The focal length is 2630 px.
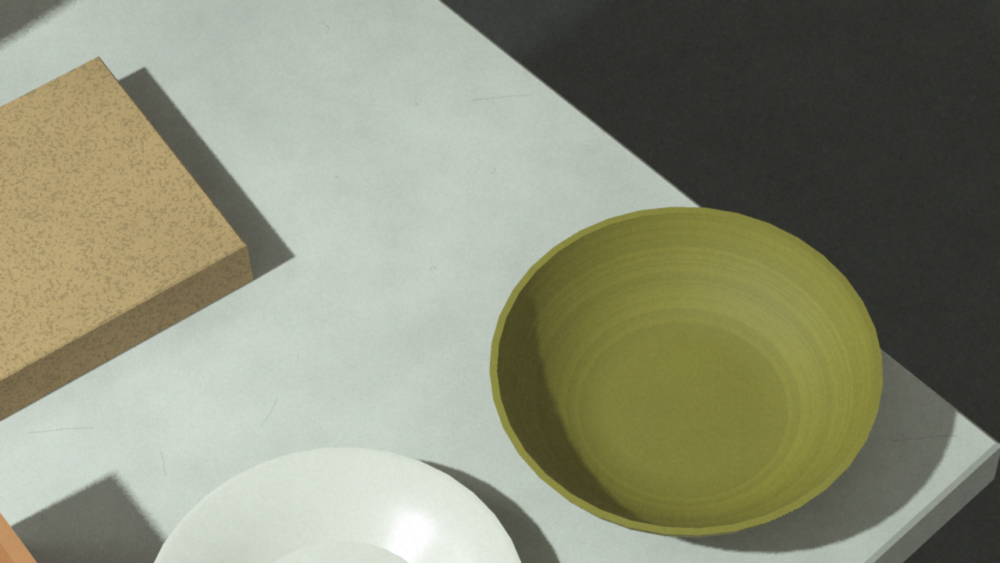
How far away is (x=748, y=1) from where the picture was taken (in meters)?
2.261

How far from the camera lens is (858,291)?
82.04 inches

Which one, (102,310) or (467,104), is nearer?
(102,310)

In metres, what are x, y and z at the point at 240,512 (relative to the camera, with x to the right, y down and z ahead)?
(-0.101, 0.090, 1.024)

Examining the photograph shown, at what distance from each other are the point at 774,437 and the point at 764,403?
0.016 meters

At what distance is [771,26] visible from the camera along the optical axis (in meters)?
2.245

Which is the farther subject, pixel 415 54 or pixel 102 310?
pixel 415 54

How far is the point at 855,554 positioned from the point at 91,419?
1.021 feet

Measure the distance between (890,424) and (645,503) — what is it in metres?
0.108

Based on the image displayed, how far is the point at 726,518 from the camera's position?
1.017 m

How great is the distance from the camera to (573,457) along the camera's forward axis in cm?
104.1

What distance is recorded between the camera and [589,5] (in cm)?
226.3

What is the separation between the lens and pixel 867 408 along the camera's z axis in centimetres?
102.2

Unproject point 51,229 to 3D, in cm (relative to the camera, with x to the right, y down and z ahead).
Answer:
(-18.6, -2.2, 109.3)

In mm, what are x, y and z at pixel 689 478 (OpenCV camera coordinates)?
(75, 78, 1041)

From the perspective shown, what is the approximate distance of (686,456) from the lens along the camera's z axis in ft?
3.435

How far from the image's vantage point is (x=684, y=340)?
1.079m

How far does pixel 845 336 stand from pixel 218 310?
0.260 m

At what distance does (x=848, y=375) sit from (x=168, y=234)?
11.20 inches

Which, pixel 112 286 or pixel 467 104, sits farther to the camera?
pixel 467 104
